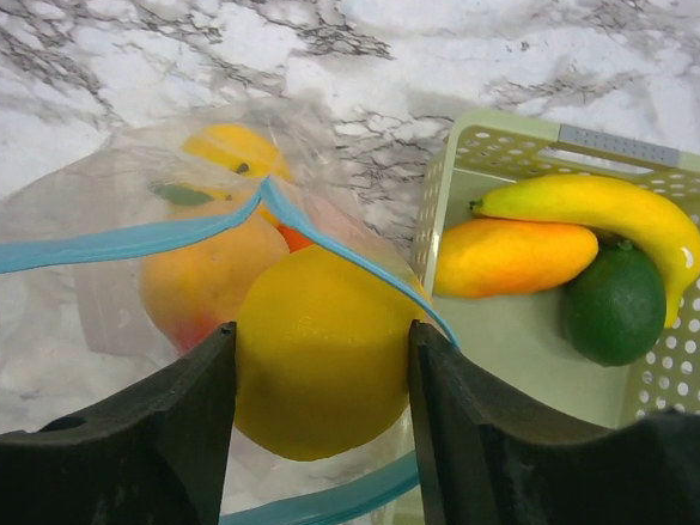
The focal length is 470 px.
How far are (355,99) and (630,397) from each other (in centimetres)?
31.1

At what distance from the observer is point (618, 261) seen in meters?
0.306

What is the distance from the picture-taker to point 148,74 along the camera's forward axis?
32.7 cm

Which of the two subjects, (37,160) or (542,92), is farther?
(542,92)

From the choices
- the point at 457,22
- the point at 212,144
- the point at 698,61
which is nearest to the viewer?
the point at 212,144

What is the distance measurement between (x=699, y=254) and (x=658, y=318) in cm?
4.9

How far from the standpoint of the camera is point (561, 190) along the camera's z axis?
292 millimetres

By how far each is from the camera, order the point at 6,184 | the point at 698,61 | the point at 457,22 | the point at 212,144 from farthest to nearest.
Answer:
1. the point at 698,61
2. the point at 457,22
3. the point at 6,184
4. the point at 212,144

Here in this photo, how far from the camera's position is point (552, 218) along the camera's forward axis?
0.299 m

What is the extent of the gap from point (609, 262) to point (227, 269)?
245mm

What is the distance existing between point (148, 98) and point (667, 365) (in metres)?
0.416

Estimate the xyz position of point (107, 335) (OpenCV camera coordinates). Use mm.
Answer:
(-170, 51, 325)

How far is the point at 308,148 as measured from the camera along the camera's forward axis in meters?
0.340

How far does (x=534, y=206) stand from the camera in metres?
0.295

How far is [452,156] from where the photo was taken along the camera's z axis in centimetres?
26.7

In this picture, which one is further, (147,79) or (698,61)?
(698,61)

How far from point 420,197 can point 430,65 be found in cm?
9.9

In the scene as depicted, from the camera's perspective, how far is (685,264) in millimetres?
303

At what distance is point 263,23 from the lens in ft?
1.100

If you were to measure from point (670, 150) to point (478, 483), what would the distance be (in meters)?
0.298

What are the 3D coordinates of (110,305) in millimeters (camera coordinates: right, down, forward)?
(-166, 30, 323)

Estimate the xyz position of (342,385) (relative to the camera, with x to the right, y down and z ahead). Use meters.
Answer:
(-0.002, 0.034, 0.130)

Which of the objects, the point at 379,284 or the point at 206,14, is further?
the point at 206,14
